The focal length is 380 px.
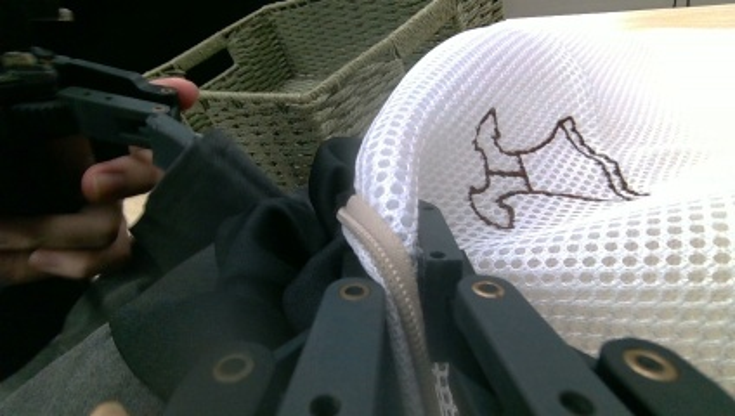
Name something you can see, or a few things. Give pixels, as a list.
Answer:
- smooth beige cord (390, 260)

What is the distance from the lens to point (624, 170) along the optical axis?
0.647 feet

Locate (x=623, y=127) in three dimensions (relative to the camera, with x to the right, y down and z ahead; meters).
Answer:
(0.145, -0.045, 0.211)

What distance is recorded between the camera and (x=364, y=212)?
89mm

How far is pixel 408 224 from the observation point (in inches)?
3.58

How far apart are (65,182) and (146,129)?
0.053 m

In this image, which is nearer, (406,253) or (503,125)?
(406,253)

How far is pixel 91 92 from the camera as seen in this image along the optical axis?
0.166m

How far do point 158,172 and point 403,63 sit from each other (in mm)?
177

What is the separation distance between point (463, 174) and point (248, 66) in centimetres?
51.8

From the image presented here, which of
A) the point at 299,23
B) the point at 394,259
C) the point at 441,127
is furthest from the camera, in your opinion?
the point at 299,23

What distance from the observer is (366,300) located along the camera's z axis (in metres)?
0.069

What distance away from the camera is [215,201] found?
17.1 centimetres

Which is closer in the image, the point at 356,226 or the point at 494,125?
the point at 356,226

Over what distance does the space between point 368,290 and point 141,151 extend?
158mm

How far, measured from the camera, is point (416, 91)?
0.143 metres

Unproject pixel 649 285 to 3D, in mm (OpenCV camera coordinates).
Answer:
(72, 20, 95)

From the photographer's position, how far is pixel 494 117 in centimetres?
17.8
